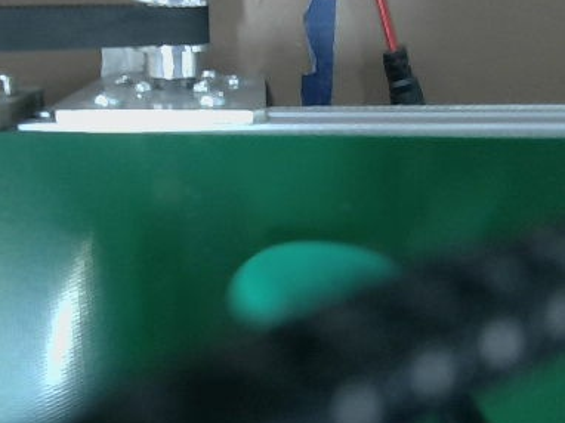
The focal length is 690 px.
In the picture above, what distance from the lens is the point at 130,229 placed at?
15.8cm

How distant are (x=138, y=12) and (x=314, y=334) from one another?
93 millimetres

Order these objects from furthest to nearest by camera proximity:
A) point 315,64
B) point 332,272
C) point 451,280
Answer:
point 315,64, point 332,272, point 451,280

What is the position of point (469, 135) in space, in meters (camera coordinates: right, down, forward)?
(0.041, -0.017, 0.153)

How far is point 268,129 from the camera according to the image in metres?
0.152

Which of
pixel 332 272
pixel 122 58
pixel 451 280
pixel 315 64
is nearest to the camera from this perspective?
pixel 451 280

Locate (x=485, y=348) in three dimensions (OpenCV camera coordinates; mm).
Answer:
(39, 26, 135)

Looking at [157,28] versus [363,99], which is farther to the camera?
[363,99]

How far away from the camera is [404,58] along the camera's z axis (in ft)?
0.711

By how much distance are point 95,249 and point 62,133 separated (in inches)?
1.11

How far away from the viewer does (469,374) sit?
0.449 ft

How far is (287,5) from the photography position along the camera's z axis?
21.2 centimetres

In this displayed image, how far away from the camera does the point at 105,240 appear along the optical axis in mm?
159

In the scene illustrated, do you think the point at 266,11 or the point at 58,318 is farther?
the point at 266,11

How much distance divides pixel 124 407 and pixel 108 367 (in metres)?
0.041

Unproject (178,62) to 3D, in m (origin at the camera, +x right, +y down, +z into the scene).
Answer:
(-0.027, -0.039, 0.176)

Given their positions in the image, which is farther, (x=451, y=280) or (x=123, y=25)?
(x=123, y=25)

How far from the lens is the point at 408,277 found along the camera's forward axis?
148mm

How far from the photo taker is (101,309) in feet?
0.541

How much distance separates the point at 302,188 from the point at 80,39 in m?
0.067

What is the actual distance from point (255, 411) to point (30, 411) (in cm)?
8.1

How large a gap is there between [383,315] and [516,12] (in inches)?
4.94

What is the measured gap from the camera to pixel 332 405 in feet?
0.404
